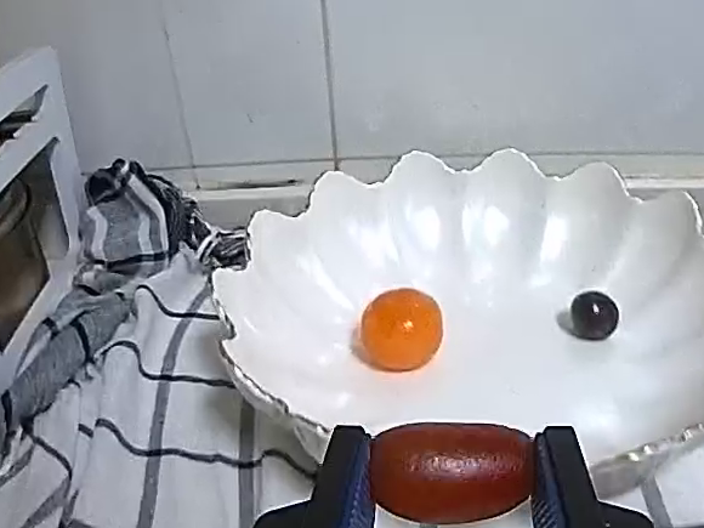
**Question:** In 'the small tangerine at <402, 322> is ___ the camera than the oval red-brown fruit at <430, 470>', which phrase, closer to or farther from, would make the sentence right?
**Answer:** farther from

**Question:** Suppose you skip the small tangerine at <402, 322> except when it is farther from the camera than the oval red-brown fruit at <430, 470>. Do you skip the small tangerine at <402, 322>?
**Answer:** no

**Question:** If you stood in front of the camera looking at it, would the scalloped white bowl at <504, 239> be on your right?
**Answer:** no

